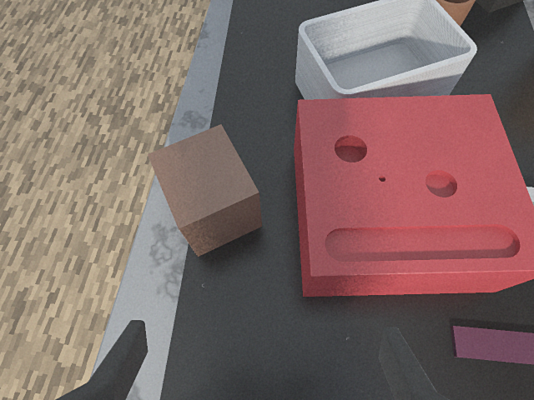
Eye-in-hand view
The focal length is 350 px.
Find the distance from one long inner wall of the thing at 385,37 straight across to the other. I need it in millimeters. 79
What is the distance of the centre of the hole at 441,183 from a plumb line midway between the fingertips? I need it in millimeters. 148
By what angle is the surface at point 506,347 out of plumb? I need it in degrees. 90
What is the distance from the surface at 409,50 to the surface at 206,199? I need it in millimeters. 273
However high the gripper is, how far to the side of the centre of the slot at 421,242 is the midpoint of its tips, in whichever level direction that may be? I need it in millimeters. 108
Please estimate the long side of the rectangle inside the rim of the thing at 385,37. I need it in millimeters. 118
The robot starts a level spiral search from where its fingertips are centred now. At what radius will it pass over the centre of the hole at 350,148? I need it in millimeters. 137
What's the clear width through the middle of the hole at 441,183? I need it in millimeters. 20
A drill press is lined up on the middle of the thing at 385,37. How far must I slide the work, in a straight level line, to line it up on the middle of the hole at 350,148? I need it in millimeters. 121
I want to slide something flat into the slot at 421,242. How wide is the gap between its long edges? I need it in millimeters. 21
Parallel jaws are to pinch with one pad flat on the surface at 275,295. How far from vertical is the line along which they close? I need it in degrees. 0
